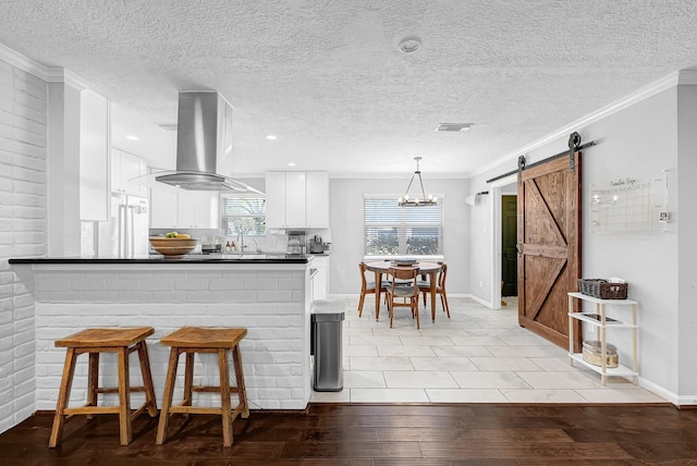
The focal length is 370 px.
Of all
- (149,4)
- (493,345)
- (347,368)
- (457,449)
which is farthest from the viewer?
(493,345)

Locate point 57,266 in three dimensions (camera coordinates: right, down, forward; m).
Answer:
(-1.94, 0.22, 2.47)

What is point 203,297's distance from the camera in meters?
2.55

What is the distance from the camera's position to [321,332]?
2844 millimetres

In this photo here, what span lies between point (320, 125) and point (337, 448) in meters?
2.94

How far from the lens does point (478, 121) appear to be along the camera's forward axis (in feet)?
12.2

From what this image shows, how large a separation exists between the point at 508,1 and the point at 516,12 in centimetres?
12

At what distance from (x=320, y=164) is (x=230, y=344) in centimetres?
425

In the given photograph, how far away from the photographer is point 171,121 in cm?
370

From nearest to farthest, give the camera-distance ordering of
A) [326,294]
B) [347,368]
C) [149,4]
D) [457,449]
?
[149,4] → [457,449] → [347,368] → [326,294]

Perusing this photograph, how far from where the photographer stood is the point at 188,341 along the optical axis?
215cm

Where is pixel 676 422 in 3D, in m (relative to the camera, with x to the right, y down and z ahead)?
(2.14, 1.24, 2.42)

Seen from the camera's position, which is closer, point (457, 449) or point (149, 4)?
point (149, 4)

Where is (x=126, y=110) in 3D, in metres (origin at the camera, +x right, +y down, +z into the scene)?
(-2.02, -1.12, 3.39)

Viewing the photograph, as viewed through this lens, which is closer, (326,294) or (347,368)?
(347,368)

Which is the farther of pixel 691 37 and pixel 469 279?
pixel 469 279

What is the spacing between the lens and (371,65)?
97.0 inches

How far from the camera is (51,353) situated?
2510 millimetres

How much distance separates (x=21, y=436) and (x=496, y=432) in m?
2.90

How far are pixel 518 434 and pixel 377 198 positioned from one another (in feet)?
16.9

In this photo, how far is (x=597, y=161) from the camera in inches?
135

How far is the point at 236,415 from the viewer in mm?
2320

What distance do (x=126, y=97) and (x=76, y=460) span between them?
2587mm
